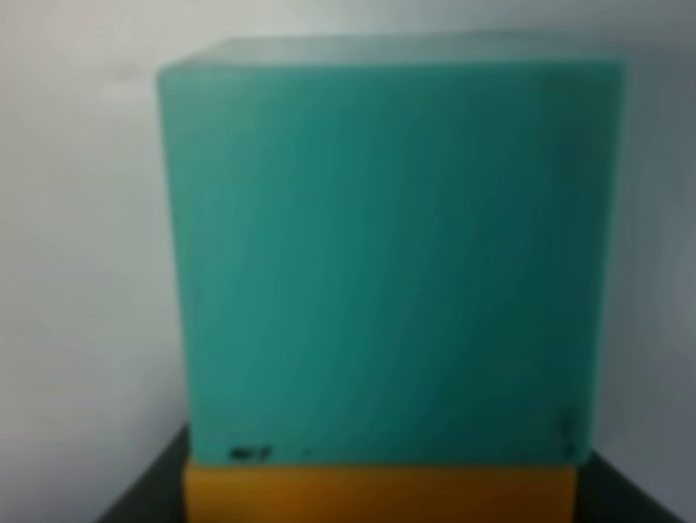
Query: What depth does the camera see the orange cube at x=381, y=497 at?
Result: roughly 0.094 metres
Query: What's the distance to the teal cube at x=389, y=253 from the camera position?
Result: roughly 0.081 metres
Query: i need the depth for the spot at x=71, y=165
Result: roughly 0.116 metres
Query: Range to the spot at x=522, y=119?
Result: roughly 0.077 metres
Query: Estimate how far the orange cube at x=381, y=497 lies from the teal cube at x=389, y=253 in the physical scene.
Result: roughly 0.032 metres
